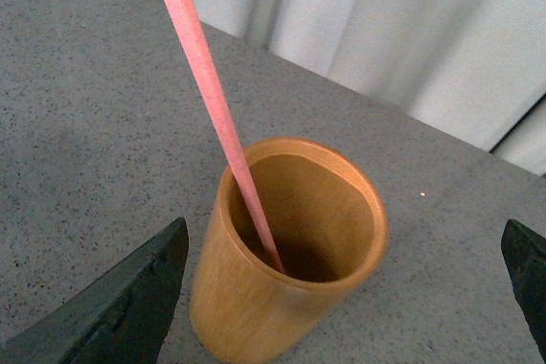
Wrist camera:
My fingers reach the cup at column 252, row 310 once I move 33 millimeters left, 80 millimeters down and 34 millimeters forward.
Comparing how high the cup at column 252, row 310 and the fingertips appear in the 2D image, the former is lower.
